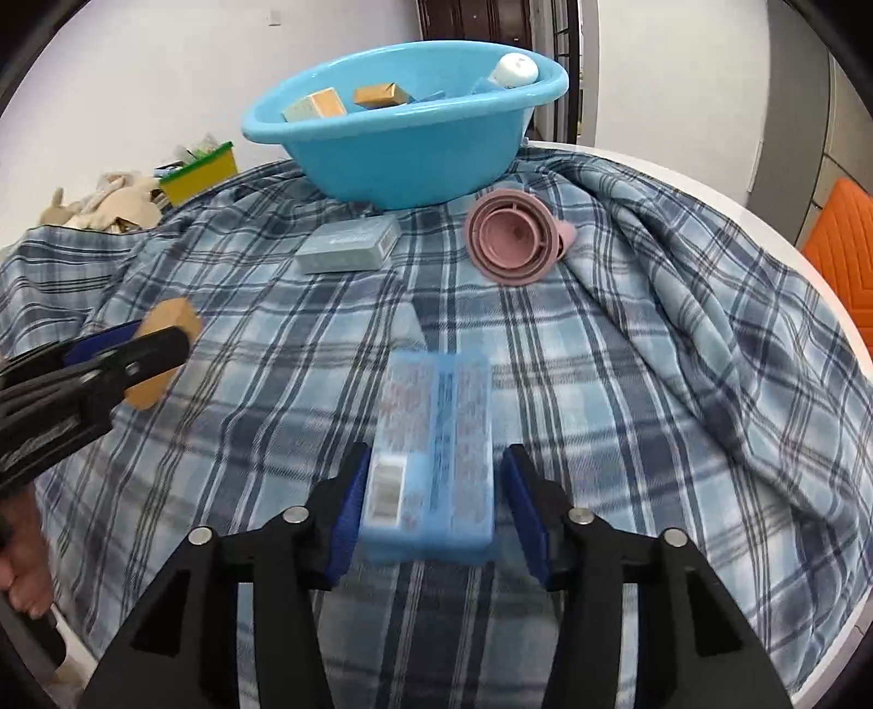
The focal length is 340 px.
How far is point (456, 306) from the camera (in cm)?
18.7
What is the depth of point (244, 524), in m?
0.117
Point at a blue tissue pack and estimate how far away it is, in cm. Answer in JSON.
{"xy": [429, 503], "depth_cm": 9.6}
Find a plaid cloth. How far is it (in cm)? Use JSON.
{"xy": [671, 375], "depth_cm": 13.7}
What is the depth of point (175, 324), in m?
0.125
